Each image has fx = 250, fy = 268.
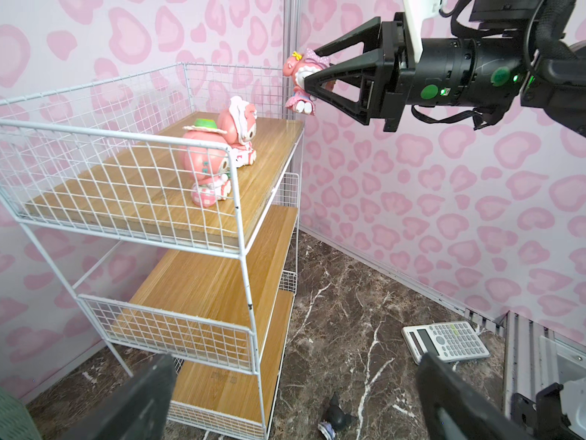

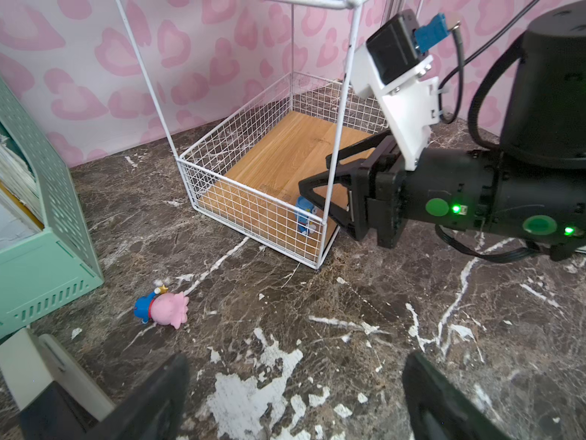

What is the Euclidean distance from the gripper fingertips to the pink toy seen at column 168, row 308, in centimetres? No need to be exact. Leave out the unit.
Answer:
20
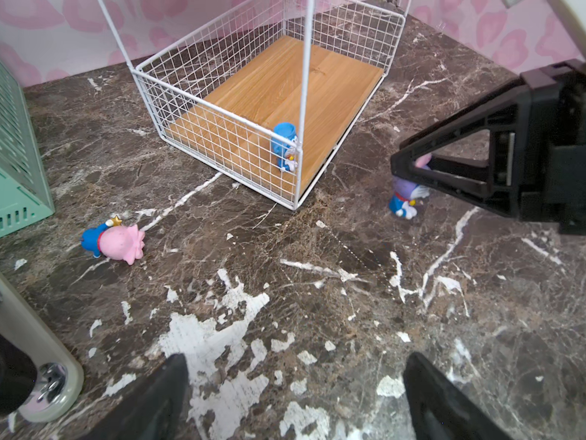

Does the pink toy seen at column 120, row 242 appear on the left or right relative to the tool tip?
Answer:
left
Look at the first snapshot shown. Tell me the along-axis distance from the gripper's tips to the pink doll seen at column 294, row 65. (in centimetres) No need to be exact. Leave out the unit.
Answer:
26
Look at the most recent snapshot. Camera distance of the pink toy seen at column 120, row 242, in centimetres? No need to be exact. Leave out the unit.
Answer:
22
